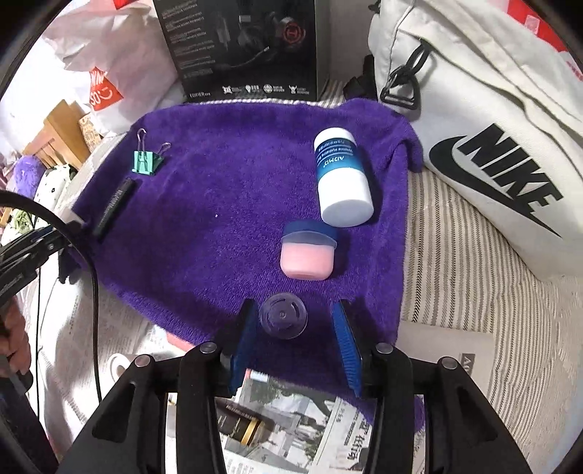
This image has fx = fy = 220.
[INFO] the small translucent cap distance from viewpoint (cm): 12
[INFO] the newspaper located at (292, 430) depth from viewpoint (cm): 11
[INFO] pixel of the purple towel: (225, 204)
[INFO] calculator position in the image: not in view
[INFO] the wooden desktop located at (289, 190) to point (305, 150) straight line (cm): no wooden desktop in this image
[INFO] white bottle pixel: (343, 179)
